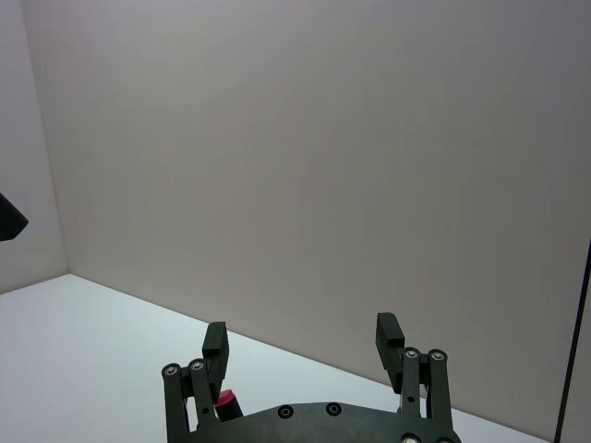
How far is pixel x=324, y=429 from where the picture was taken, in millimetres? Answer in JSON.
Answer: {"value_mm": 94}
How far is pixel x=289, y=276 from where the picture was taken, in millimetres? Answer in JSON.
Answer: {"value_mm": 529}
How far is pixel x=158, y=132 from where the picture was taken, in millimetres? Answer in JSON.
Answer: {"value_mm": 570}
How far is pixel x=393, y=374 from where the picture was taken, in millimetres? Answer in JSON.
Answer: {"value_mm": 140}
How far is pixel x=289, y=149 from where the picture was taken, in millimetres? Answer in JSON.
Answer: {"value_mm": 481}
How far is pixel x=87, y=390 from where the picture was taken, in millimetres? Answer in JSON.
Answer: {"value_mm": 465}
